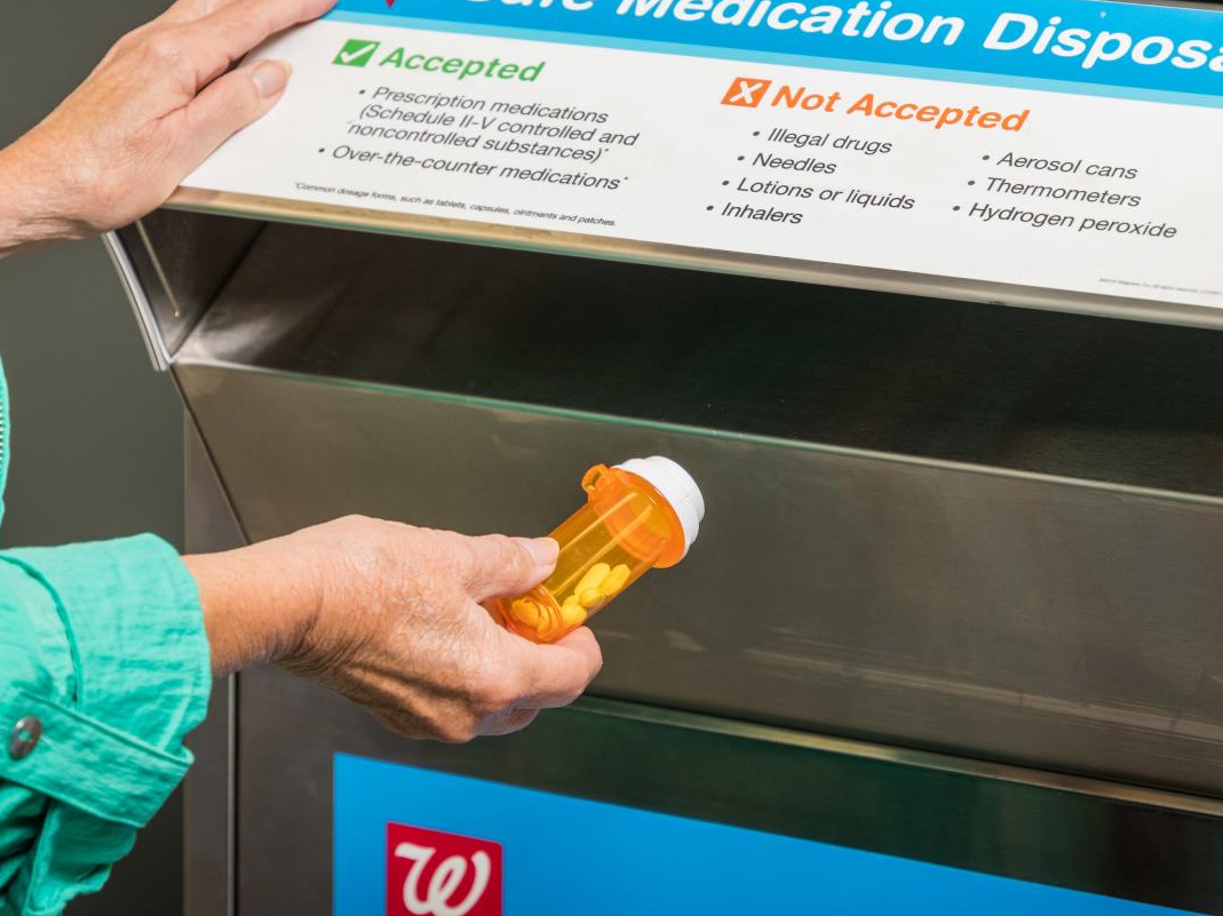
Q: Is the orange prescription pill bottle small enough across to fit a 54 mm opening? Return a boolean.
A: True
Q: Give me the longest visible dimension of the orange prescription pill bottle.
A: 91 mm.
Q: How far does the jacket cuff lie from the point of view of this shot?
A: 1055 mm.
